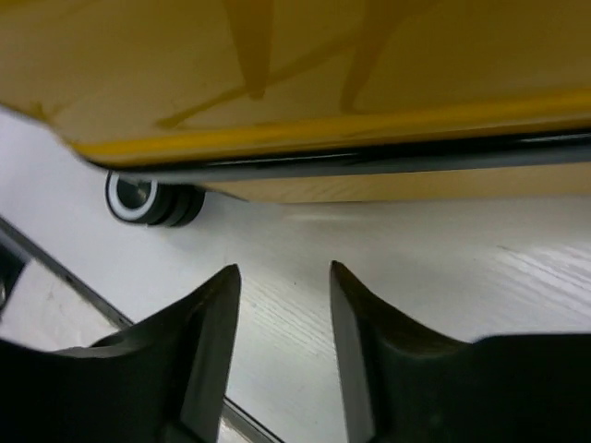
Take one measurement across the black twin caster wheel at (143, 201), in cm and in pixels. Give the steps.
True size ~ 6.7 cm
Opposite edges: (105, 195), (199, 211)
Size in the image = sqrt((199 - 105)**2 + (211 - 195)**2) = 95 px
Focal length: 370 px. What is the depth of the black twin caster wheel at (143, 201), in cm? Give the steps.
Depth = focal length * true size / size in the image = 370 * 6.7 / 95 = 26.1 cm
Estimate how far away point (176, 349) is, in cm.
7.5
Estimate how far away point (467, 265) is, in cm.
21.2
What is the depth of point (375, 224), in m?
0.237
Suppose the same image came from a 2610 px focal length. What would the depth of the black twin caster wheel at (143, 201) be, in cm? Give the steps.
Depth = focal length * true size / size in the image = 2610 * 6.7 / 95 = 184.1 cm
